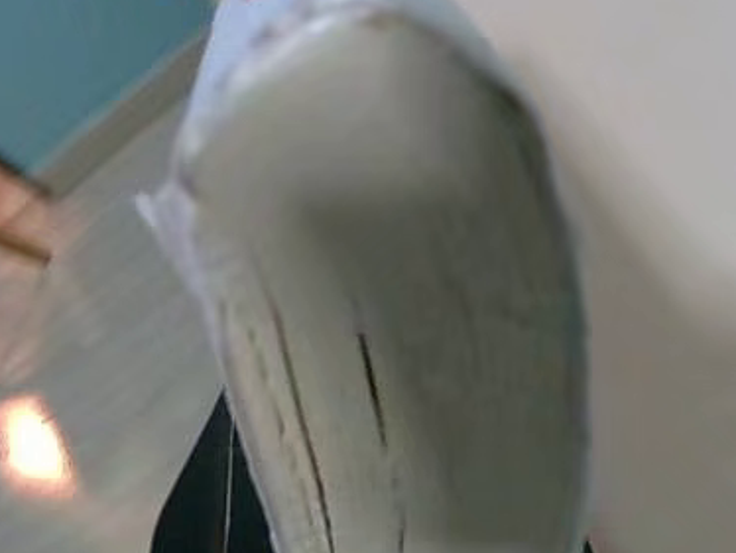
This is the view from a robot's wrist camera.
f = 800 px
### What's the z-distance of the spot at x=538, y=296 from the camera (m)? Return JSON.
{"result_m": 0.054}

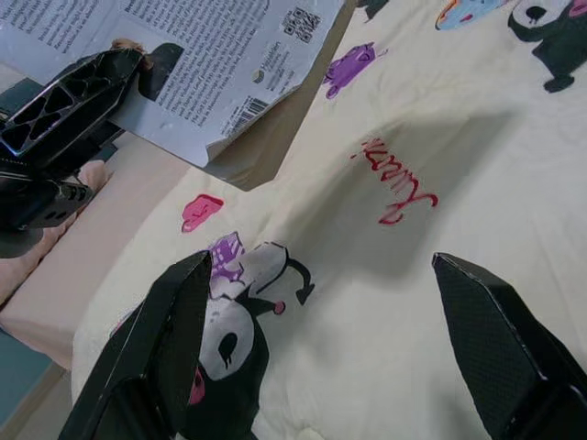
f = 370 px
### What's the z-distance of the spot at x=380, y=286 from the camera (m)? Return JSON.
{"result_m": 0.236}

